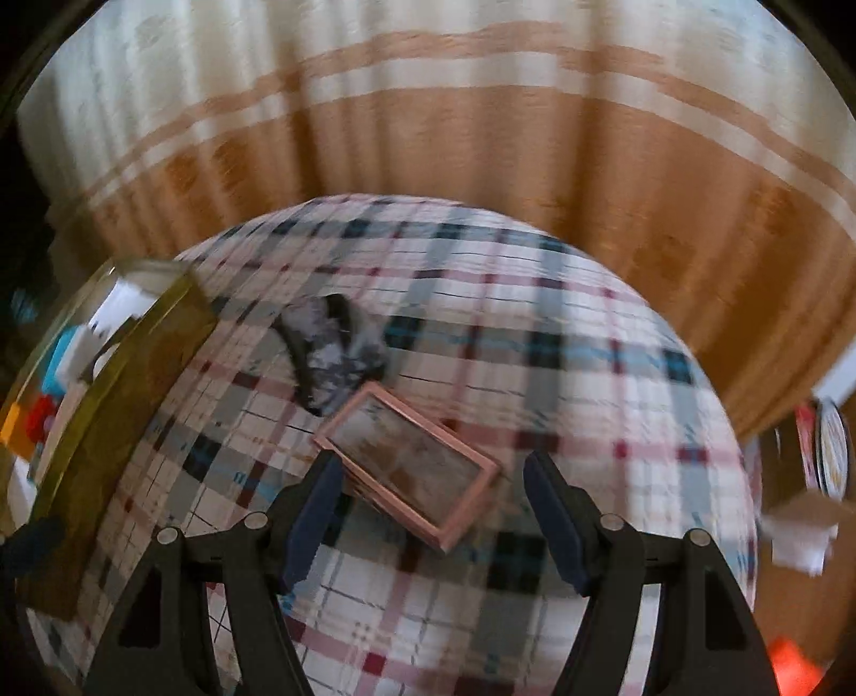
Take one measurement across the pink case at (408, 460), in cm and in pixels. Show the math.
Physical span ≈ 4.1 cm
Edge pixels: (377, 506), (435, 422)
Span in pixels = √((435 - 377)² + (506 - 422)²) = 102 px
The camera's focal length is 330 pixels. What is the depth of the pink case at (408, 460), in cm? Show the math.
Distance from the camera = focal length × physical span / span in pixels = 330 × 4.1 / 102 = 13.3 cm
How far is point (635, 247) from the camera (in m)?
0.370
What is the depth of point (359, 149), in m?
0.309
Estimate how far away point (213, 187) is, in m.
0.355
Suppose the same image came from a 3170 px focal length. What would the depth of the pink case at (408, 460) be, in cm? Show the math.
Distance from the camera = focal length × physical span / span in pixels = 3170 × 4.1 / 102 = 127.4 cm
